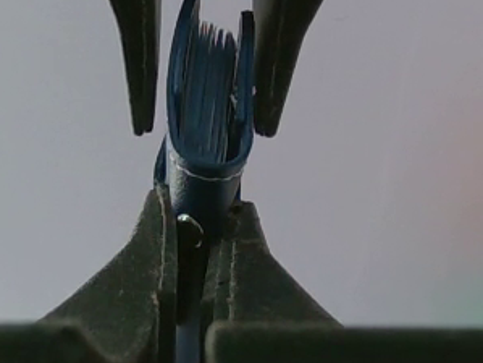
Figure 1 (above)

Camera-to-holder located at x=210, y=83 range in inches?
5.2 inches
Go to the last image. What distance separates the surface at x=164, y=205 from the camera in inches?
4.9 inches
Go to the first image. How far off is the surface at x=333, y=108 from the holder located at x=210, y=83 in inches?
23.0 inches
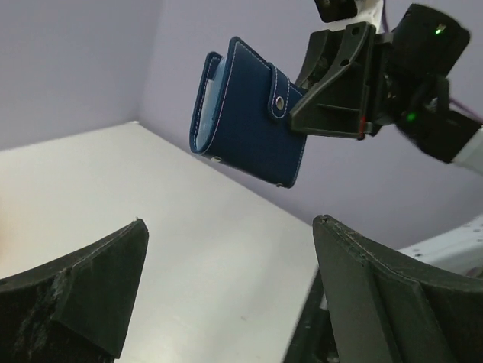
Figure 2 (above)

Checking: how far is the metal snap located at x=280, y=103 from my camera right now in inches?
8.8 inches
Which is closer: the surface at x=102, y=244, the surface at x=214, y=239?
the surface at x=102, y=244
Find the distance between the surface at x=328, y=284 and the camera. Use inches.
4.9 inches
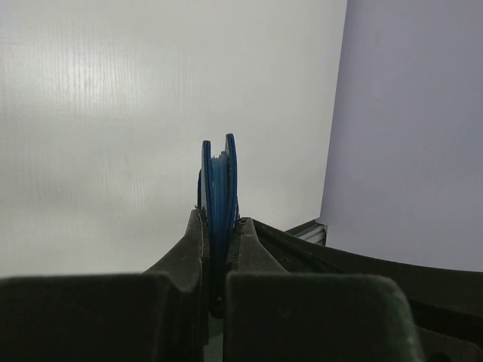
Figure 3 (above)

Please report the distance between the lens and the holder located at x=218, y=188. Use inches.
4.9 inches
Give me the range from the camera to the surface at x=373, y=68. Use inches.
27.7 inches
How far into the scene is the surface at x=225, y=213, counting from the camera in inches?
4.8 inches
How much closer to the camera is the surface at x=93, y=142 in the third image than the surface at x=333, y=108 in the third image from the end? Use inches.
15.1 inches
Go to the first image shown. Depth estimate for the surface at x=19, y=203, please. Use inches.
29.3 inches
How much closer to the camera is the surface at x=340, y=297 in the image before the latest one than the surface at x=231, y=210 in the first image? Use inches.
1.0 inches
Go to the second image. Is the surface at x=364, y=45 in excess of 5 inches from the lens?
yes
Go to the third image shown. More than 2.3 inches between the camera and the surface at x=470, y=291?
yes
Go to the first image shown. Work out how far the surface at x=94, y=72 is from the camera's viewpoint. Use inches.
26.8 inches
